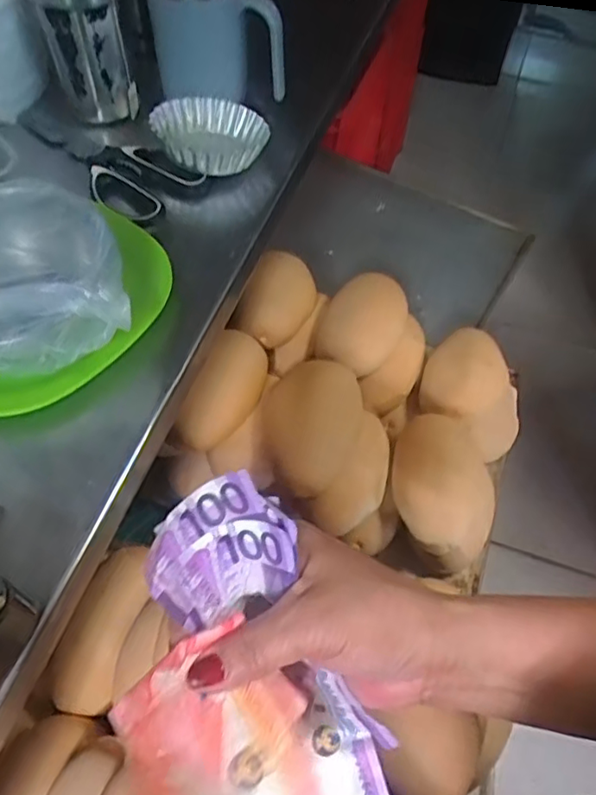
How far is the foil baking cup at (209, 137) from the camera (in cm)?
53.4
